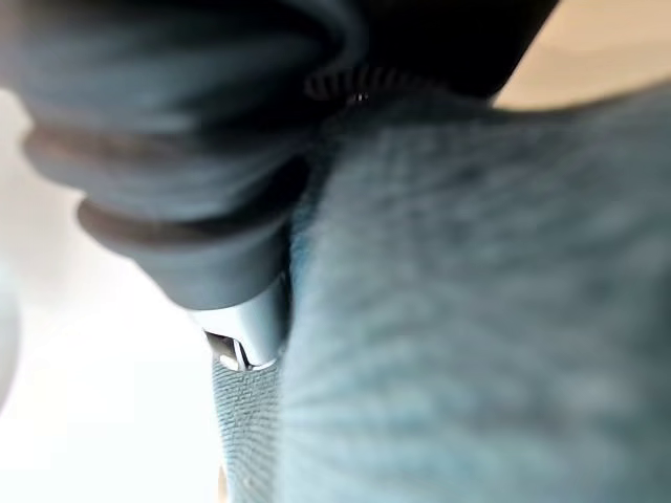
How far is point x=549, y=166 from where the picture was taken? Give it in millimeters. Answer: 48 mm
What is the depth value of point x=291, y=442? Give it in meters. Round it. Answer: 0.07 m
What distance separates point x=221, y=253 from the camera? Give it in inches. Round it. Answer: 3 in
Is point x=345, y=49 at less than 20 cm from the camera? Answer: yes
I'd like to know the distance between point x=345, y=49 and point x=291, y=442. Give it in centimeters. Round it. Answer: 8 cm
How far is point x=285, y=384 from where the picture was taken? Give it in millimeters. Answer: 77 mm
